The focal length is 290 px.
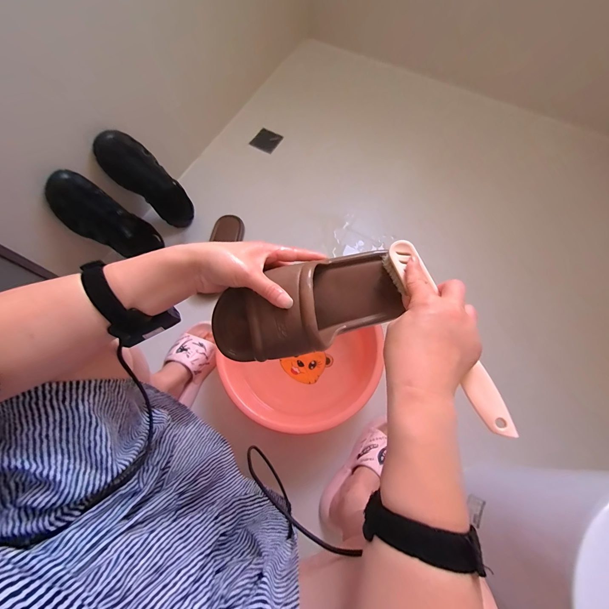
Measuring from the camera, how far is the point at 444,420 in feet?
0.749

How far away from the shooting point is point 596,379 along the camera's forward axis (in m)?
0.779

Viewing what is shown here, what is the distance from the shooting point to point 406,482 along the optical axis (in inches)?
8.28

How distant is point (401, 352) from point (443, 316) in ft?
0.170

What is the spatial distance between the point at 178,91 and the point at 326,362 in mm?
1163

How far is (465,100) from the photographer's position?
118.7 centimetres

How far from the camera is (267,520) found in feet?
1.441

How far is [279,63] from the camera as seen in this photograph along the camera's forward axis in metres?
1.265

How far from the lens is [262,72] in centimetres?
124.6

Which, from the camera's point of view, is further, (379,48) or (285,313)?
(379,48)

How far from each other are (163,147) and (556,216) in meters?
1.602

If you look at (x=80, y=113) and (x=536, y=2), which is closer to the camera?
(x=80, y=113)

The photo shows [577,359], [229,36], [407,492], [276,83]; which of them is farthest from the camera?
[276,83]

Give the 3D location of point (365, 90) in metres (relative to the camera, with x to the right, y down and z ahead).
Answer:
(0.251, -0.886, 1.205)

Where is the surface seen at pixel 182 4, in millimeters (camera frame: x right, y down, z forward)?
(-356, -873, 848)

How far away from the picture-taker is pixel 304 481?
0.684 meters

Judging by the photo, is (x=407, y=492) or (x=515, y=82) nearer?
(x=407, y=492)

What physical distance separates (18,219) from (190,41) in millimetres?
783

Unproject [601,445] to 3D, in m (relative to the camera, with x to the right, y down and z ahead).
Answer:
(0.691, 0.329, 0.678)

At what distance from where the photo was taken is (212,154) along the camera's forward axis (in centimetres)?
106.0

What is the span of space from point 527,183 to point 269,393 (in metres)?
1.191

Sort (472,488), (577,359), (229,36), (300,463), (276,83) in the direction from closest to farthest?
(472,488) → (300,463) → (577,359) → (229,36) → (276,83)

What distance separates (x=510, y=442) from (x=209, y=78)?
1.555 meters
